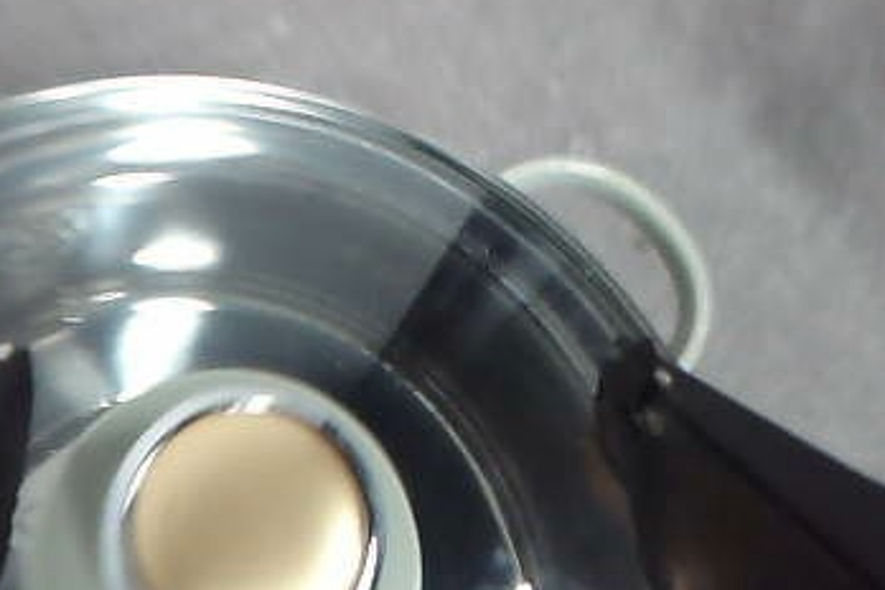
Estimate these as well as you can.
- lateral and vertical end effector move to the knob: 0.012 m left; 0.053 m down
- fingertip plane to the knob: 0.037 m
